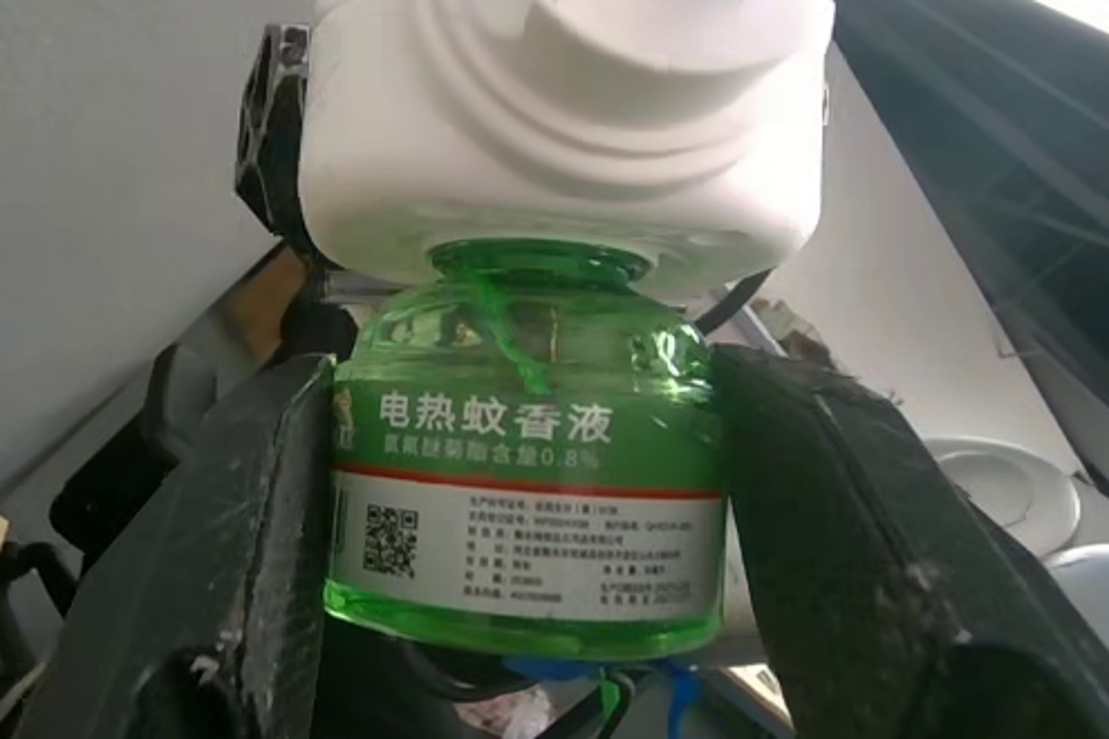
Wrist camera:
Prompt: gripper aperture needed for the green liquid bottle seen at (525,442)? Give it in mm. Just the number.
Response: 39

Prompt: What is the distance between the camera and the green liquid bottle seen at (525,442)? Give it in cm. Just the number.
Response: 8.3

